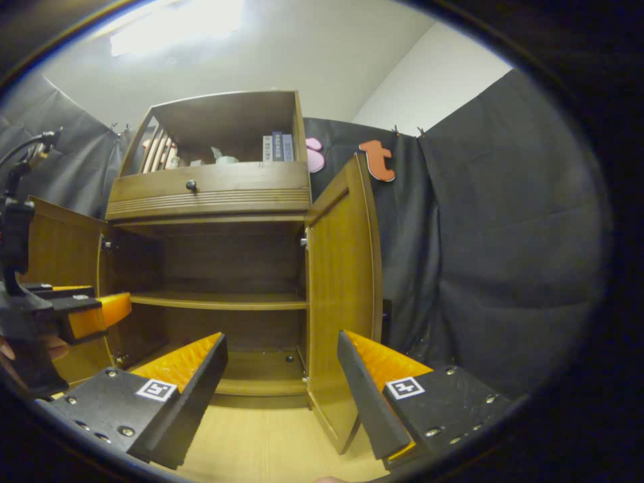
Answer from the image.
Looking through the camera, the surface at 368,347 is about 12 cm away.
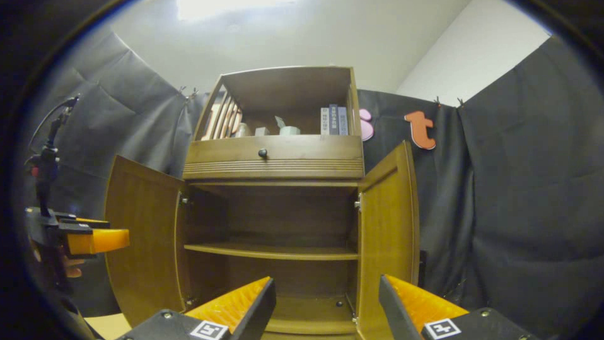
Looking through the camera, the surface at 203,181 is about 56 cm away.
